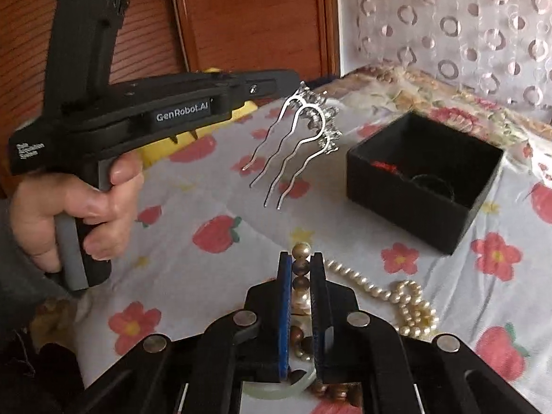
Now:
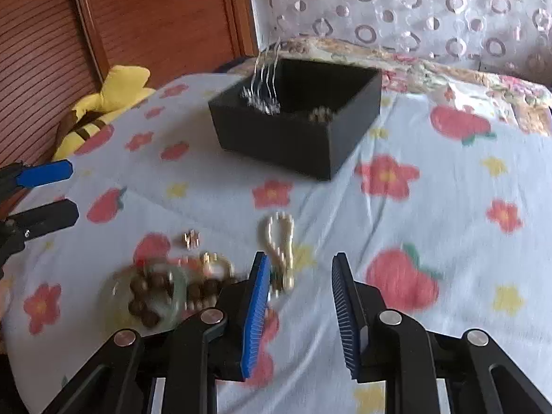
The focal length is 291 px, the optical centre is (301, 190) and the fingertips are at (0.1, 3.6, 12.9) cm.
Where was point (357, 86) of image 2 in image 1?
[489, 169]
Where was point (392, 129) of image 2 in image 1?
[501, 205]
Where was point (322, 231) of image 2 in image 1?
[443, 303]
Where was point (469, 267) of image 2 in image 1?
[548, 348]
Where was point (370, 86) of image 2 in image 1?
[495, 170]
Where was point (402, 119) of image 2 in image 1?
[509, 195]
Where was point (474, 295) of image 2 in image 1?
[547, 372]
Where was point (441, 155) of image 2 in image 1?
[539, 239]
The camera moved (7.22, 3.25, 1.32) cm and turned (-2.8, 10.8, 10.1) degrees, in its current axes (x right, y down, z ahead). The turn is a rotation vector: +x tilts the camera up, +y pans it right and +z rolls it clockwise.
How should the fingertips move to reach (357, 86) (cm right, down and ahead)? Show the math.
Match in image 1: (489, 169)
Lens distortion: too large to triangulate
Estimated depth ≈ 28.9 cm
Right of the camera ≈ 6.0 cm
Down from the camera ≈ -10.9 cm
From the fingertips = (right, down, depth) - fingertips = (6.0, -10.9, 28.9) - (0.1, 3.6, 12.9) = (5.9, -14.5, 16.0) cm
Between the fingers? no
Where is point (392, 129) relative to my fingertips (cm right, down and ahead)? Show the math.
Match in image 1: (501, 205)
Lens distortion: too large to triangulate
Estimated depth ≈ 29.2 cm
Right of the camera ≈ 9.6 cm
Down from the camera ≈ -6.4 cm
From the fingertips = (right, down, depth) - fingertips = (9.6, -6.4, 29.2) - (0.1, 3.6, 12.9) = (9.5, -10.0, 16.3) cm
Between the fingers? no
